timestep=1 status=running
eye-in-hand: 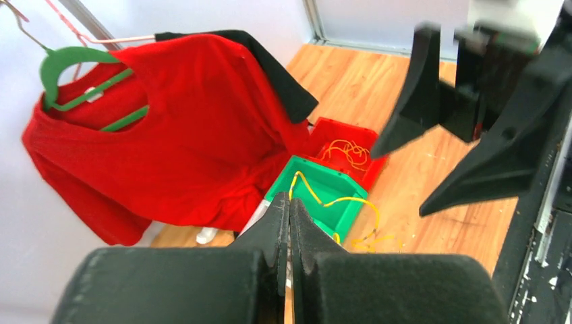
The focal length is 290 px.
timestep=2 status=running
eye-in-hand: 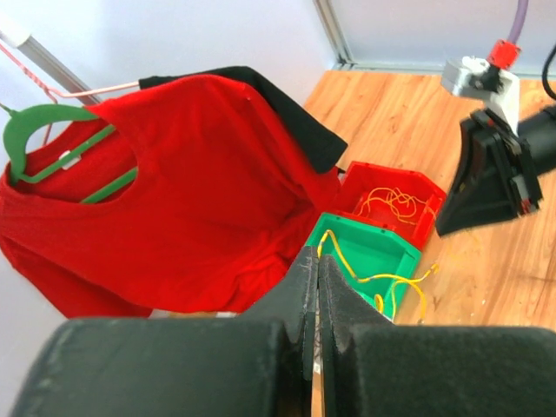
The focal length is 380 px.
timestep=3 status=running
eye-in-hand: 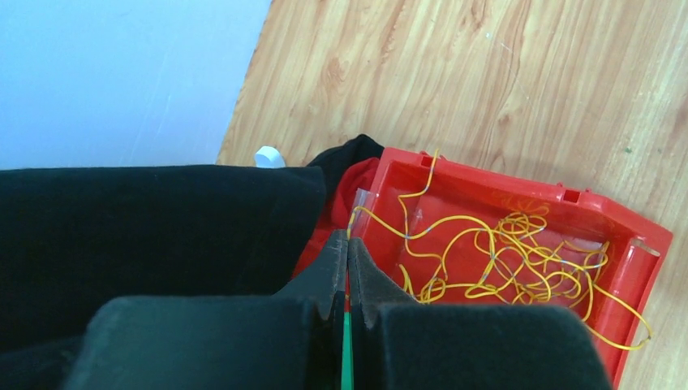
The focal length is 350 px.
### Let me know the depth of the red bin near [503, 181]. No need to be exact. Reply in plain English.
From the lens, the red bin near [503, 181] is about 215 mm away.

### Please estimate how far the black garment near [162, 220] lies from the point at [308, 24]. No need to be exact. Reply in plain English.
The estimated distance from the point at [308, 24] to the black garment near [162, 220] is 384 mm.

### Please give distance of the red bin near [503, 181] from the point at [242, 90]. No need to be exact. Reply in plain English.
From the red bin near [503, 181] to the point at [242, 90] it is 368 mm.

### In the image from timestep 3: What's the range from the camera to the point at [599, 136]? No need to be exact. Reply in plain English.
Along the camera's viewing axis, the point at [599, 136] is 259 mm out.

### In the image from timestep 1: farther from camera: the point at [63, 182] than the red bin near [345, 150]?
Nope.

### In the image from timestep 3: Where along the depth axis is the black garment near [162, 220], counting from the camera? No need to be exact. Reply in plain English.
In camera coordinates, the black garment near [162, 220] has a depth of 107 mm.

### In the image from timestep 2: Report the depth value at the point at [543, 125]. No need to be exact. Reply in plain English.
In camera coordinates, the point at [543, 125] has a depth of 312 mm.

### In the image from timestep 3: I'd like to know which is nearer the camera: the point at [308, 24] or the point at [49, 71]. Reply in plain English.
In the comparison between the point at [308, 24] and the point at [49, 71], the closer to the camera is the point at [49, 71].

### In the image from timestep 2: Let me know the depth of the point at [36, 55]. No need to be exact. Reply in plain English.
From where the picture was taken, the point at [36, 55] is about 434 mm away.

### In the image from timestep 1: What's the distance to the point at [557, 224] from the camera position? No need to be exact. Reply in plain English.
The point at [557, 224] lies at roughly 501 mm from the camera.

